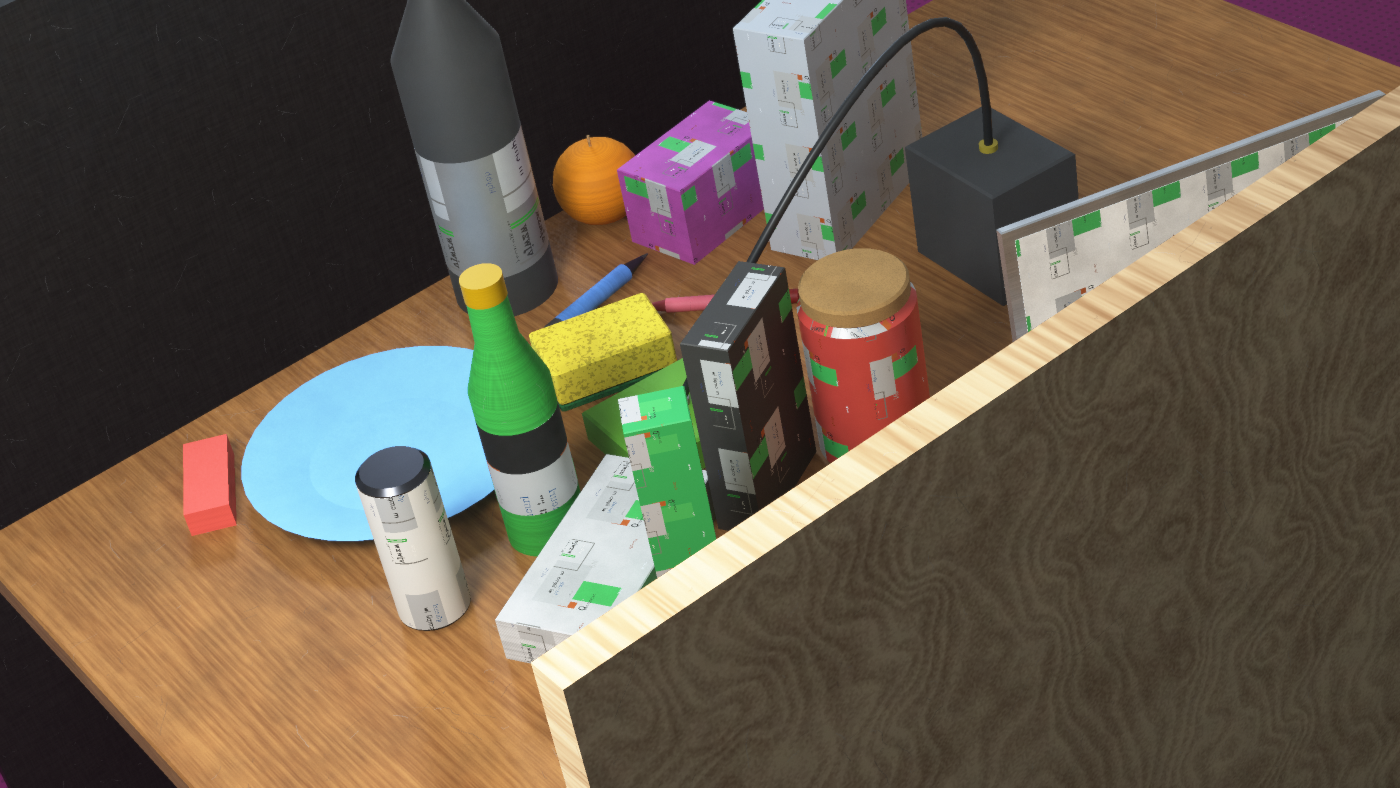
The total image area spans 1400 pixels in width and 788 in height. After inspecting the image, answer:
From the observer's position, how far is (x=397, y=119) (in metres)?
2.310

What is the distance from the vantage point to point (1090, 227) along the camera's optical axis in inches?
64.17

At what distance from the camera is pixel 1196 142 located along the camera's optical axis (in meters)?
2.003

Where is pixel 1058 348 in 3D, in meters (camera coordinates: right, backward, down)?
(0.143, -0.940, -0.018)

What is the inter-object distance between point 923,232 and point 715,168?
0.183 metres

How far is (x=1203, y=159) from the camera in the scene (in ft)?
5.374

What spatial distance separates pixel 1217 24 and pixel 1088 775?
3.988ft

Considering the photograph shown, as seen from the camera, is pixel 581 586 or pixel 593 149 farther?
pixel 593 149

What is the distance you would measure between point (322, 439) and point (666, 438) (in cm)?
44.5

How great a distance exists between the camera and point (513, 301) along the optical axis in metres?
1.956

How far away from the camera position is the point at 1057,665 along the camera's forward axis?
3.375ft

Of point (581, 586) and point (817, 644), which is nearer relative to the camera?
point (817, 644)

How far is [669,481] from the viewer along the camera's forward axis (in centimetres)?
154.0

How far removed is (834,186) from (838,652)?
40.27 inches

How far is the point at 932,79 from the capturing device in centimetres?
215.1

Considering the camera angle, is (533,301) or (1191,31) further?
(1191,31)

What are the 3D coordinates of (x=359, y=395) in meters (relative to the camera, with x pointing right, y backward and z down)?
(-0.273, -1.898, 0.001)

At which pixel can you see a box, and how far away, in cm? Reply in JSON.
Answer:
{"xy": [801, 98], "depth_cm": 185.5}
